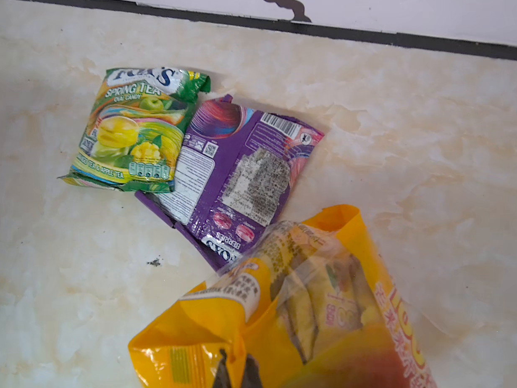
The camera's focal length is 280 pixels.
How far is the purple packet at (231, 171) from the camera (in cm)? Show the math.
Real size ≈ 13.4 cm
Edges: (185, 236), (272, 114)
Apparent size = sqrt((272 - 185)^2 + (236 - 114)^2) = 150 px
Depth = focal length * real size / apparent size = 280 * 13.4 / 150 = 25.0 cm
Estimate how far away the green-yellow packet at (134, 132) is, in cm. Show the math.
Real size ≈ 13.0 cm
Edges: (114, 189), (159, 68)
Apparent size = sqrt((159 - 114)^2 + (189 - 68)^2) = 129 px
Depth = focal length * real size / apparent size = 280 * 13.0 / 129 = 28.2 cm
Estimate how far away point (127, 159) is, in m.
0.273
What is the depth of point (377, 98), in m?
0.296
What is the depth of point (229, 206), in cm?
25.4
